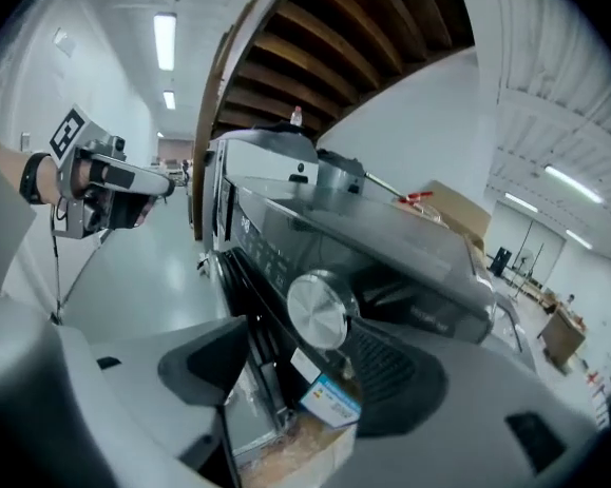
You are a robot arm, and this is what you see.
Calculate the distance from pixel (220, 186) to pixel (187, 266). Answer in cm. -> Approx. 90 centimeters
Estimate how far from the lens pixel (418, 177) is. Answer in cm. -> Approx. 114 centimeters
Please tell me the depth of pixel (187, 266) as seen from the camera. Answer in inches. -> Approx. 47 inches
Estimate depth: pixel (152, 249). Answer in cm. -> Approx. 127 centimeters
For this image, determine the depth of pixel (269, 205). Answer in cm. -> Approx. 15 centimeters
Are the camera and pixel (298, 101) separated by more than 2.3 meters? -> No
